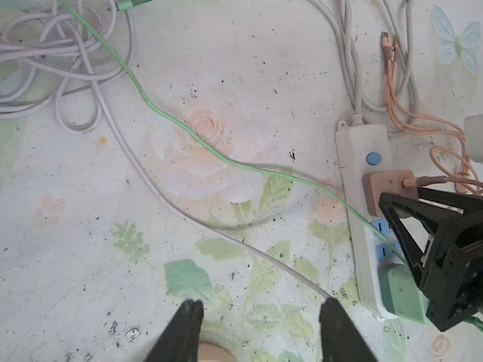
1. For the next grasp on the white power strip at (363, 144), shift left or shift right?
right
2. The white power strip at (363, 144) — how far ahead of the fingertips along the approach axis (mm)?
235 mm
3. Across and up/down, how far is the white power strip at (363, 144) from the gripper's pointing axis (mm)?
right: 112 mm, down: 65 mm
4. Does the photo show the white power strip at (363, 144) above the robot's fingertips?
yes
